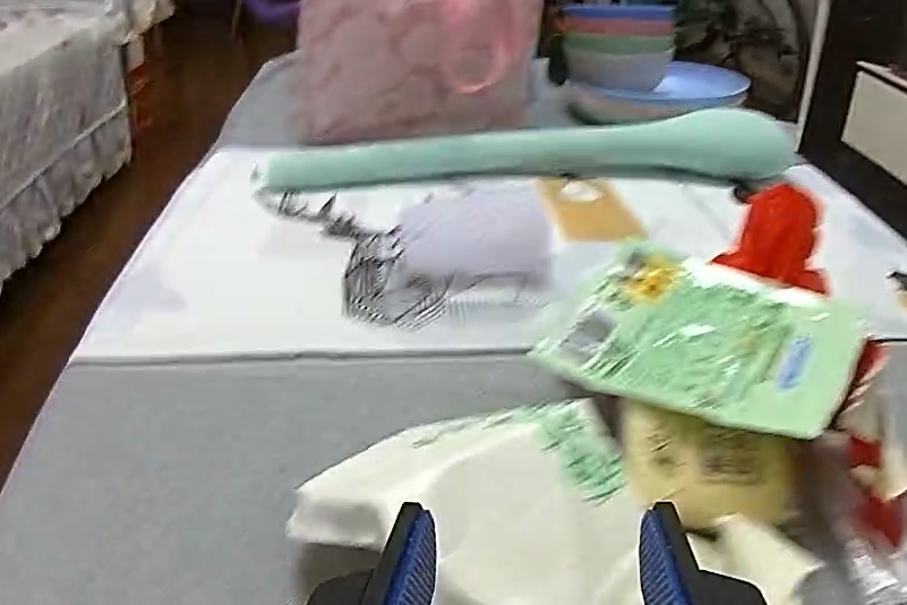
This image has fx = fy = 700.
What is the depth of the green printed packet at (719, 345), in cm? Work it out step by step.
Actual size ~ 12.0 cm
Edge pixels: (572, 303), (848, 383)
Size in the image = sqrt((848 - 572)**2 + (383 - 303)**2) = 287 px
Distance from the camera = focal length * actual size / size in the image = 700 * 12.0 / 287 = 29.3 cm
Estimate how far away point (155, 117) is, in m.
1.943
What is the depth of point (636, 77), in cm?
68.6
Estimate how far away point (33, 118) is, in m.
0.998
